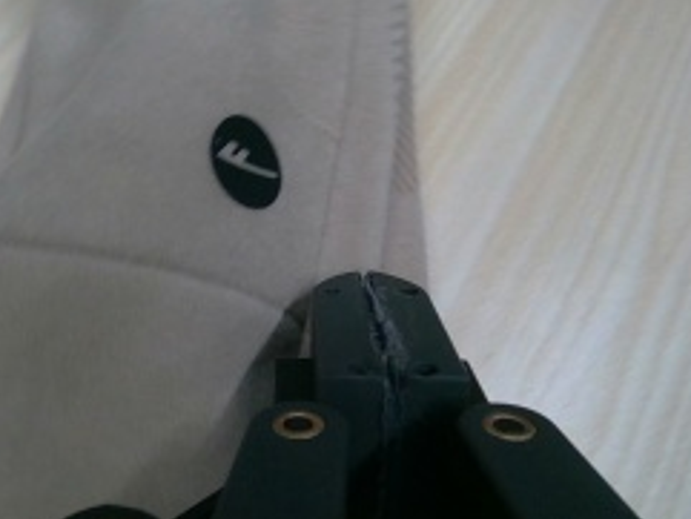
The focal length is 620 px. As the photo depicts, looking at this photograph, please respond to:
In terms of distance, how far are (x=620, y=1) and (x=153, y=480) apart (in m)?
0.182

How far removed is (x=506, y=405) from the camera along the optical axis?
0.075 m

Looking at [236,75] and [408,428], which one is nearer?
[408,428]

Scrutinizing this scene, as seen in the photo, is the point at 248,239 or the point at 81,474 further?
the point at 248,239

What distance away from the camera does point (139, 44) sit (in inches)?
5.20

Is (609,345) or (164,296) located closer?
(164,296)

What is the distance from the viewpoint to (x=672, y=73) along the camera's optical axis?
0.180 meters

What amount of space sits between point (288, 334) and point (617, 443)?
7.6 cm

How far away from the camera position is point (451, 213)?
0.144 metres

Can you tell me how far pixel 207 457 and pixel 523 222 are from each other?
0.301 feet

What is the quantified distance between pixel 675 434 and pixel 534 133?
0.077 m

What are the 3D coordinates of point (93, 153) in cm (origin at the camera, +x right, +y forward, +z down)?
(-4.7, 11.3, -1.9)

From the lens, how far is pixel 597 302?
0.144m

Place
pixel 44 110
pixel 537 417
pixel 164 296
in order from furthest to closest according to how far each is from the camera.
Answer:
1. pixel 44 110
2. pixel 164 296
3. pixel 537 417

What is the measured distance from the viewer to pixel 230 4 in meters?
0.145

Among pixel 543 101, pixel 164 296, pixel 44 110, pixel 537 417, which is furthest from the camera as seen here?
pixel 543 101

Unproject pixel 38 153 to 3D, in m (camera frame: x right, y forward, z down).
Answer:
(-0.064, 0.127, -0.022)

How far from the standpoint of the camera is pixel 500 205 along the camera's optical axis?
0.148m

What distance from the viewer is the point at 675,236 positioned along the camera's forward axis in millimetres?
156

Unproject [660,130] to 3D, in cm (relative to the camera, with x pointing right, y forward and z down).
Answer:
(8.3, 17.0, -3.4)

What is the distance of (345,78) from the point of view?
0.145 meters

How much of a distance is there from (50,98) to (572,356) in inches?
4.97
